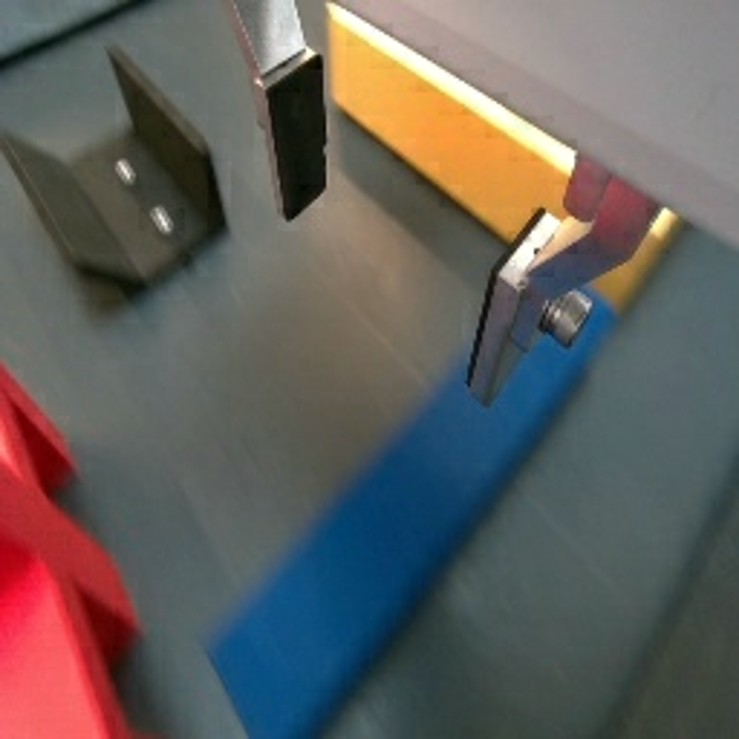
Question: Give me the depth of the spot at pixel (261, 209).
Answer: roughly 29.6 centimeters

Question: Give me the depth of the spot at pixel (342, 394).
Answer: roughly 23.3 centimeters

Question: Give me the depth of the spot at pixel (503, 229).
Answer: roughly 27.4 centimeters

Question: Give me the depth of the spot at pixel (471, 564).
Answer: roughly 19.4 centimeters

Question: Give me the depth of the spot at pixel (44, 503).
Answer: roughly 15.4 centimeters

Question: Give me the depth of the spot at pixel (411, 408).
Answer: roughly 22.9 centimeters

